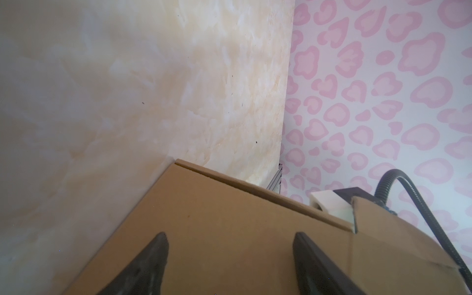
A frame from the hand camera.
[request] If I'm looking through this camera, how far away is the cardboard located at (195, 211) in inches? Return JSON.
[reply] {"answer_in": 5.1}
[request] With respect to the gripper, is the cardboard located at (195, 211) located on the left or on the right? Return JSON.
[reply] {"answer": "left"}
